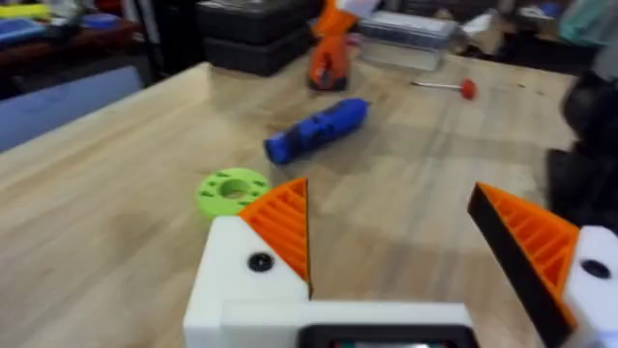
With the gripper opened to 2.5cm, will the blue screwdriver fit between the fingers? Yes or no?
No

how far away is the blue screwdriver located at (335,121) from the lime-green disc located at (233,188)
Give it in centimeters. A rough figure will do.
Around 19cm

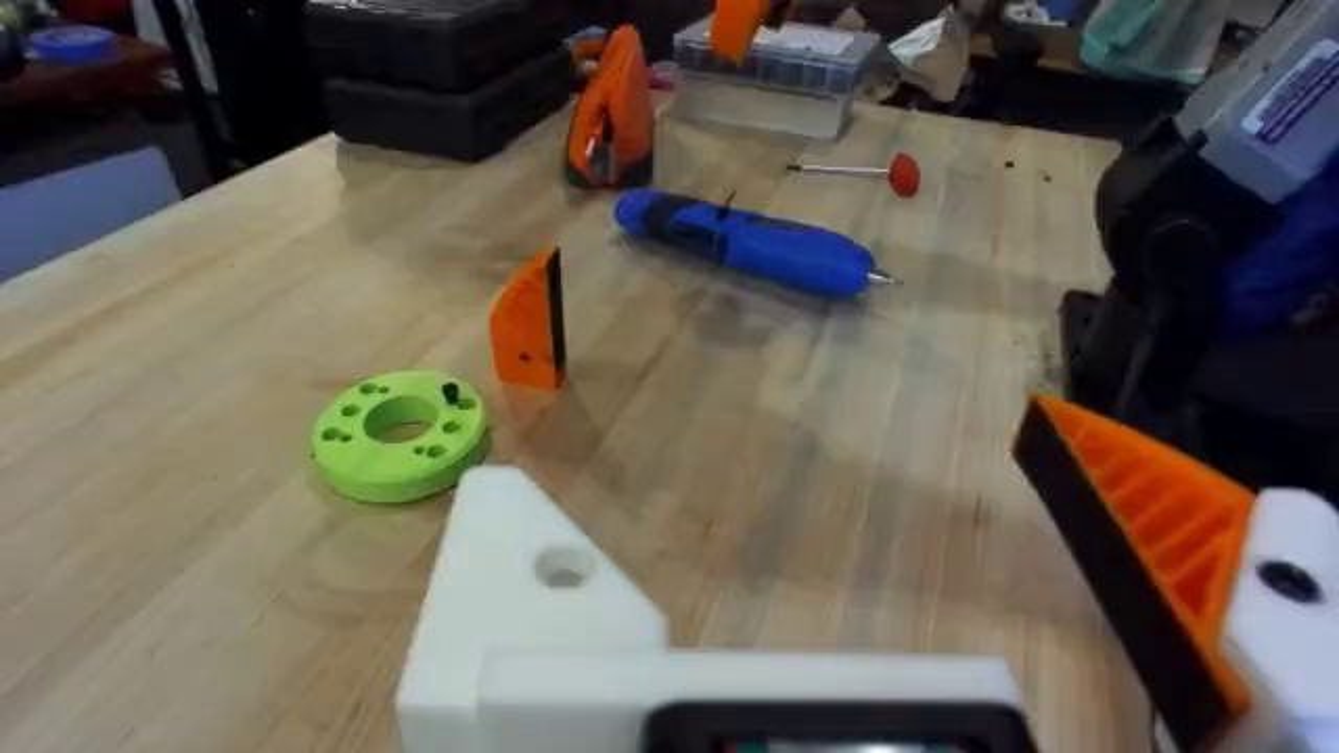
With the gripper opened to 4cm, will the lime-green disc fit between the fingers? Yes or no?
No

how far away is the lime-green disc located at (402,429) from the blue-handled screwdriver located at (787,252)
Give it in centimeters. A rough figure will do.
Around 28cm

